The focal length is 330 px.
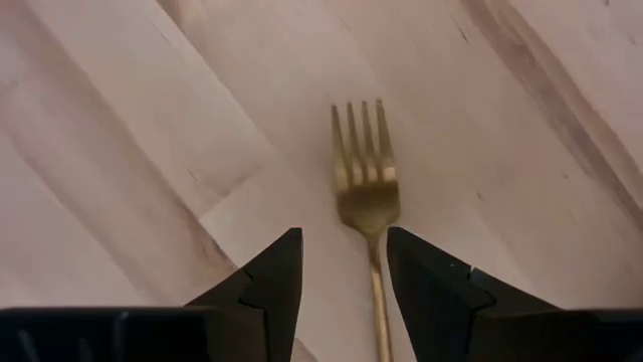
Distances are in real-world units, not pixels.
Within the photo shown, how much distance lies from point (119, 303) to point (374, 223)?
12.2 cm

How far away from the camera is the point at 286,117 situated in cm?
12.3

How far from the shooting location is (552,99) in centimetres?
11.2

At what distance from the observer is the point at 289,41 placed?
0.118 m

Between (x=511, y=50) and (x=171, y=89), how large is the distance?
0.410 ft

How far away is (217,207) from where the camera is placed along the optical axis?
13.4cm

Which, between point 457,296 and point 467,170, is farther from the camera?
point 467,170

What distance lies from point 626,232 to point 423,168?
77 mm

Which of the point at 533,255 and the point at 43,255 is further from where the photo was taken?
the point at 43,255

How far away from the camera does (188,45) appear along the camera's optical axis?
4.81 inches

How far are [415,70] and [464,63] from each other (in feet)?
0.055

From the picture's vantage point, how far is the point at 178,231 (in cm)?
13.8

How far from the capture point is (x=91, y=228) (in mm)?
142

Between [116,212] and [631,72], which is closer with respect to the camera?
[631,72]

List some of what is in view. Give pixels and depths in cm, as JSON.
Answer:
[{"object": "gold fork", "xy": [364, 202], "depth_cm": 12.6}]

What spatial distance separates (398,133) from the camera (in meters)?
0.120

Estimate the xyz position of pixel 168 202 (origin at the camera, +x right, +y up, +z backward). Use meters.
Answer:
(-0.063, -0.008, -0.136)

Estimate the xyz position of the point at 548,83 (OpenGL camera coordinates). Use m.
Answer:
(0.079, 0.034, -0.111)
